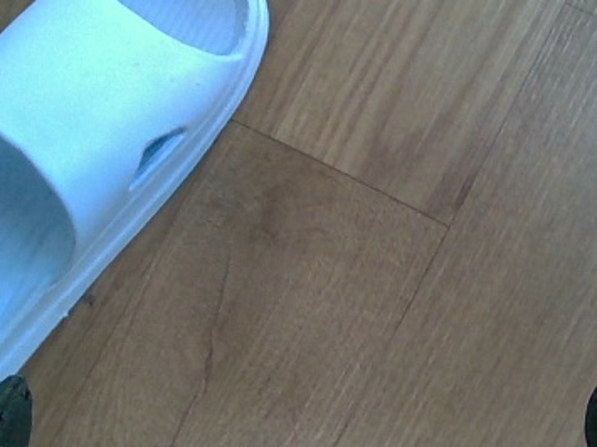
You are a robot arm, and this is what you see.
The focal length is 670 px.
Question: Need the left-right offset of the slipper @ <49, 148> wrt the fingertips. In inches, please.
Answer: left: 3.1

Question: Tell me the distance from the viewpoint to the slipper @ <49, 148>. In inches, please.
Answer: 9.1

